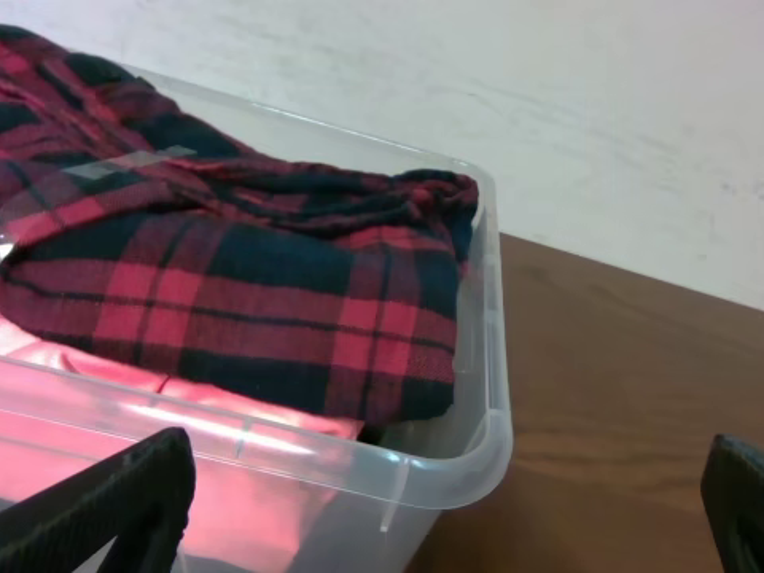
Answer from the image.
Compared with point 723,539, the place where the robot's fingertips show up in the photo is higher.
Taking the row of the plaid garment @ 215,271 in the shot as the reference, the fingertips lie below it.
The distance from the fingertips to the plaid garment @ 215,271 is 13.0 centimetres.
